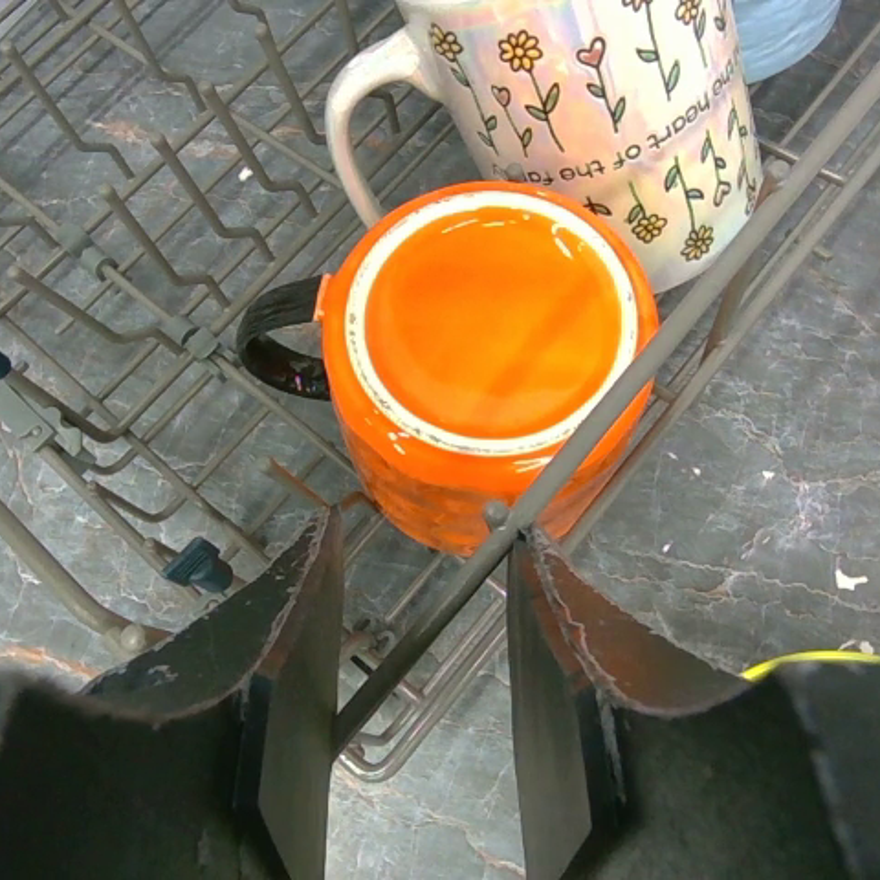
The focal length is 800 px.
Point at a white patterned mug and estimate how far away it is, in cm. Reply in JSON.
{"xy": [585, 87], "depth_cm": 21.3}
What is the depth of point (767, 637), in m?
0.28
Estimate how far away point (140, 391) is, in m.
0.35
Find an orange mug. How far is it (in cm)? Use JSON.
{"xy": [484, 312], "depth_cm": 19.8}
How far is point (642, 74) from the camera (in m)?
0.21
